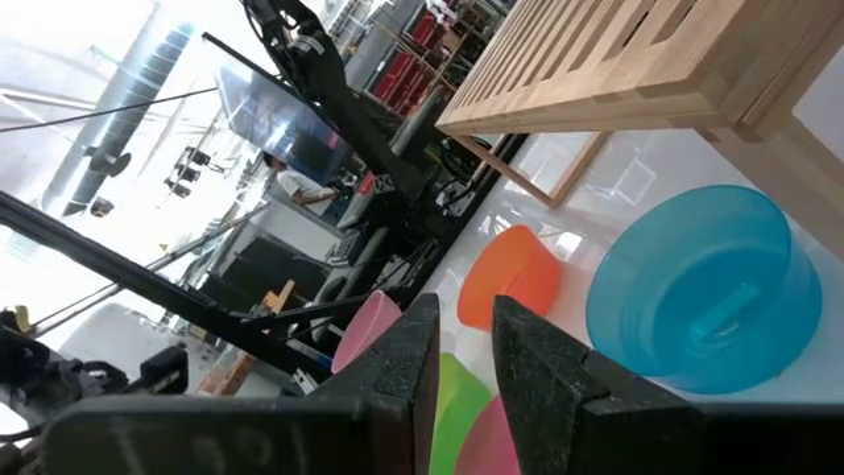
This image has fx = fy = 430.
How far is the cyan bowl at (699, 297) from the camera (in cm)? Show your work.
Real span ≈ 11.4 cm
Edges: (650, 212), (750, 387)
Span in pixels = √((750 - 650)² + (387 - 212)²) = 202 px
Depth = focal length · real span / span in pixels = 430 · 11.4 / 202 = 24.3 cm
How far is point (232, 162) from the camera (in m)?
3.725
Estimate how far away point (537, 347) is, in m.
0.078
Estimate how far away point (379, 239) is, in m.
1.273
